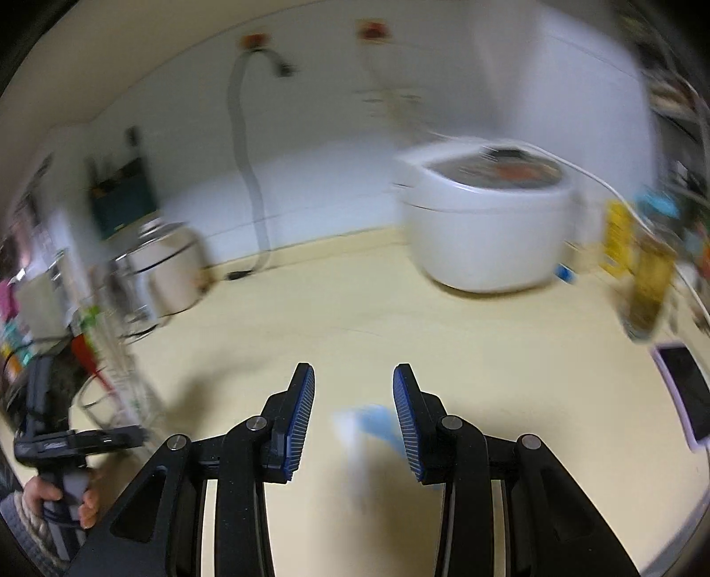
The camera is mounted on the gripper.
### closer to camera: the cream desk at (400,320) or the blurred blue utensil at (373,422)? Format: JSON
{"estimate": "blurred blue utensil"}

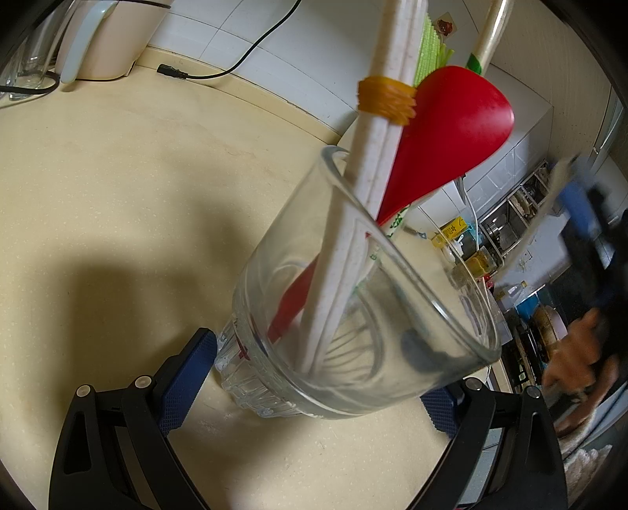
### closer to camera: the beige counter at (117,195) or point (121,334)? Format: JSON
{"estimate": "point (121,334)"}

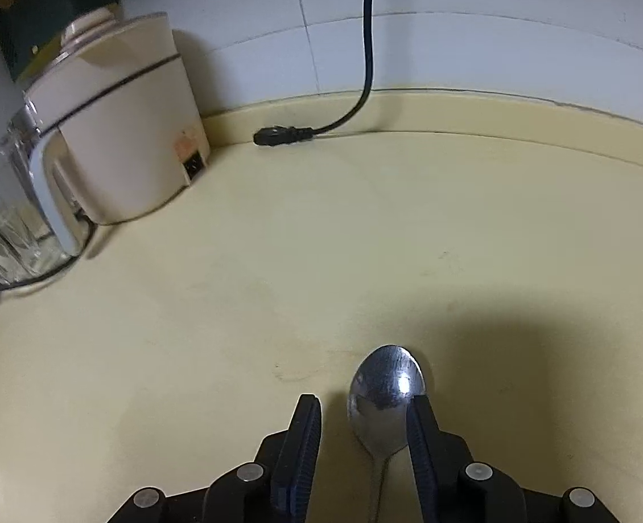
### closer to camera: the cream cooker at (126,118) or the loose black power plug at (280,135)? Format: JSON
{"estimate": "cream cooker"}

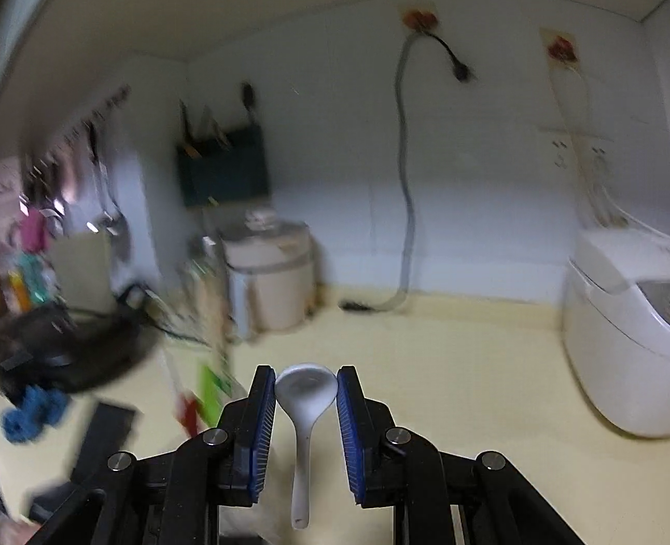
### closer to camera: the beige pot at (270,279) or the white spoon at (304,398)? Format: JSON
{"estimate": "white spoon"}

